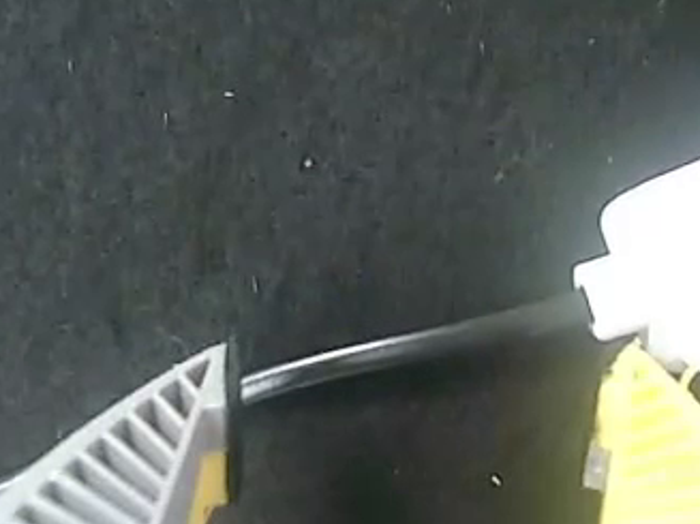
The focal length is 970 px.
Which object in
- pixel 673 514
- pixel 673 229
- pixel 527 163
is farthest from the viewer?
pixel 527 163

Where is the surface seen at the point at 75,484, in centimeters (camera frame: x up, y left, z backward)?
(-2.2, 2.8, -9.9)

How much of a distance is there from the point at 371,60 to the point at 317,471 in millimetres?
67

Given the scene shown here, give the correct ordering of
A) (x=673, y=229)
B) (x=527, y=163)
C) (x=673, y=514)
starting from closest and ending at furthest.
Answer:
(x=673, y=514) < (x=673, y=229) < (x=527, y=163)

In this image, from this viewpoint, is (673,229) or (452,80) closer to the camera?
(673,229)

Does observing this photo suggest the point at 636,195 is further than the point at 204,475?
Yes

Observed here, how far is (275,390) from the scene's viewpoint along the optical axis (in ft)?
0.49

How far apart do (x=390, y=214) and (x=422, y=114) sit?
0.059 feet

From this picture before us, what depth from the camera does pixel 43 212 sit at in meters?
0.16

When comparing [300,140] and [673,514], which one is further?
[300,140]

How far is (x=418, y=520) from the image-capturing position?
14.7cm

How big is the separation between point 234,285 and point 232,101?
0.102 ft

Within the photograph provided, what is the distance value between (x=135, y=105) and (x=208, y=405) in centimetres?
6.5

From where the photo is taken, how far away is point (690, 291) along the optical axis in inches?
5.39

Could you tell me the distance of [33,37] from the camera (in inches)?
6.38

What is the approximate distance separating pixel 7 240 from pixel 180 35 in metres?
0.04

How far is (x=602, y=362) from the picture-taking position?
152 mm

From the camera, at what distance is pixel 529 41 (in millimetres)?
163

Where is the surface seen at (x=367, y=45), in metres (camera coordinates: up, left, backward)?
(0.036, -0.003, -0.162)

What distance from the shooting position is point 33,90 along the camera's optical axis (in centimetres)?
16.0

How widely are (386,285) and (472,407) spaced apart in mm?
23

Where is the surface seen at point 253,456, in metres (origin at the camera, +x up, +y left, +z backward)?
(-0.030, 0.015, -0.149)

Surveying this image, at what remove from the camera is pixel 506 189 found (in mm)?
158
